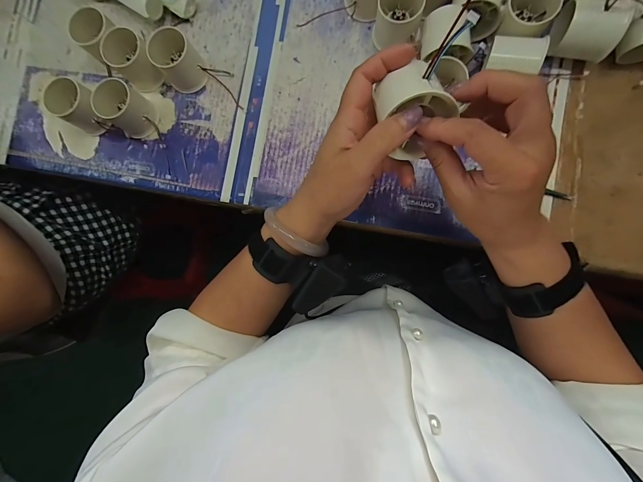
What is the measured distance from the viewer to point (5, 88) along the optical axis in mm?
415

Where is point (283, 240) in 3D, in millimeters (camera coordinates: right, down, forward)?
(-34, -1, 257)

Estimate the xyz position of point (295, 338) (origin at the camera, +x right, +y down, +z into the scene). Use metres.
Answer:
(-0.020, 0.078, 0.228)

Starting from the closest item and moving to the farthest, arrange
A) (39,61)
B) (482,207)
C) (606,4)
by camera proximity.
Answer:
(482,207)
(606,4)
(39,61)

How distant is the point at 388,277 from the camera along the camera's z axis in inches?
17.33

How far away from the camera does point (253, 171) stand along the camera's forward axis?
1.223 feet

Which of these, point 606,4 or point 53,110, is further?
point 53,110

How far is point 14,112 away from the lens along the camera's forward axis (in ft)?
1.372

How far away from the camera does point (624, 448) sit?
0.214m

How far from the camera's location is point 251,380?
197 mm

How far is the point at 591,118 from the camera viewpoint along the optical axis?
0.334 m

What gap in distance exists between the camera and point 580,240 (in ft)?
1.070

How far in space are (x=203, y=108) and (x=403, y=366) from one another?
15.30 inches

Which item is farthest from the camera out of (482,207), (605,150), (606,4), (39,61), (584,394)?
(39,61)

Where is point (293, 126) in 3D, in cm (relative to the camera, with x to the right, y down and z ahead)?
(-3.6, -14.9, 37.0)

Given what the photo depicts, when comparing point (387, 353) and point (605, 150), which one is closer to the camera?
point (387, 353)

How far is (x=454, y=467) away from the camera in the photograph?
15.7cm

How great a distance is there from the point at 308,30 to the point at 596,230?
1.383 ft

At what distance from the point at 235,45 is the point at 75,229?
44.1cm

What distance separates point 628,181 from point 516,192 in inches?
10.38

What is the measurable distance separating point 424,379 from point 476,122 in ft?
0.574

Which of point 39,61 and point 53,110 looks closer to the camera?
point 53,110

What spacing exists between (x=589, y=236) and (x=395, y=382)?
0.297 m
